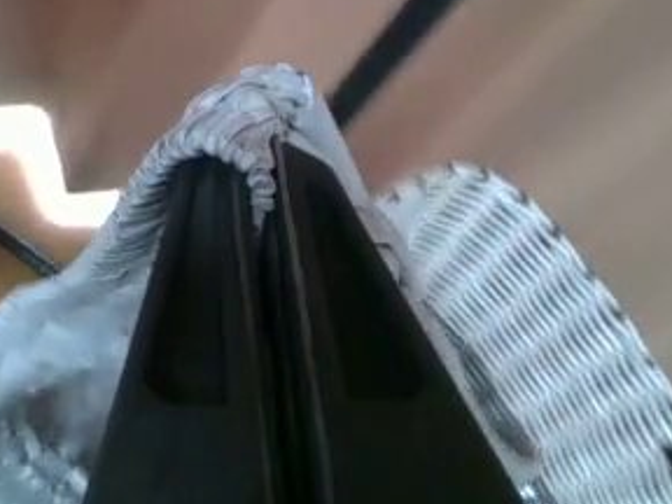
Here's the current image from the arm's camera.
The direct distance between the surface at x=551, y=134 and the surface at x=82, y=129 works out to 49 centimetres.
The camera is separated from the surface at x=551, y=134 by 63 centimetres.
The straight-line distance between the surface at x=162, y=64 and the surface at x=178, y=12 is 7 centimetres.
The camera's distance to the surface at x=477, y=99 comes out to 62 centimetres.
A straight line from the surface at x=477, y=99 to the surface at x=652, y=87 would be 12 centimetres long.
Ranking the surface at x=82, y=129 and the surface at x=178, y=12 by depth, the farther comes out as the surface at x=82, y=129.
